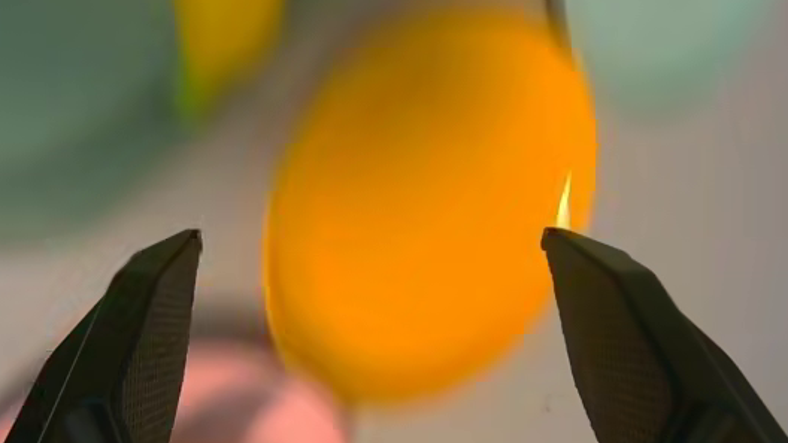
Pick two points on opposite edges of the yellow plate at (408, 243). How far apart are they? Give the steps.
Real span ≈ 20.1 cm
Edges: (335, 390), (524, 12)
Span in the image = √((524 - 335)² + (390 - 12)²) = 423 px
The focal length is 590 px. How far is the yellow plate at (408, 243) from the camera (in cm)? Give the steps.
Depth = focal length × real span / span in the image = 590 × 20.1 / 423 = 28.0 cm
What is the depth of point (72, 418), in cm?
8.0
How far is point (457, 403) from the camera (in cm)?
33.4
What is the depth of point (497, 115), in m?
0.277
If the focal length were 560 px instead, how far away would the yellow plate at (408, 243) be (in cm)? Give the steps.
Depth = focal length × real span / span in the image = 560 × 20.1 / 423 = 26.6 cm
